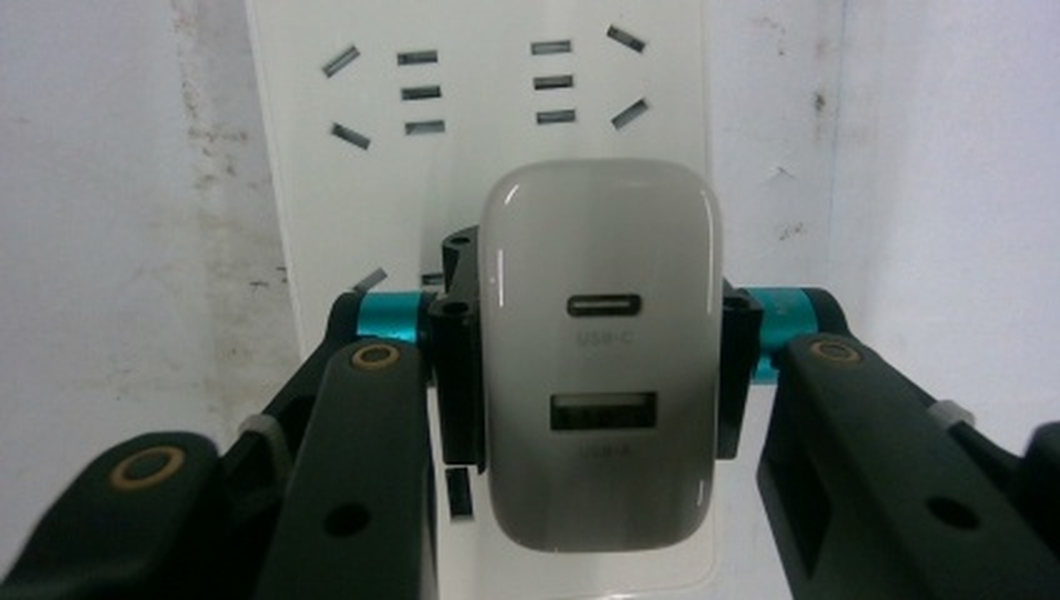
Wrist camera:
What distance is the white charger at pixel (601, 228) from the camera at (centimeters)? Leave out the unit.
5.6
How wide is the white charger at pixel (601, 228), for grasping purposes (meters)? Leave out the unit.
0.026
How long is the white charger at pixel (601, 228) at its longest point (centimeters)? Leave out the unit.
4.4
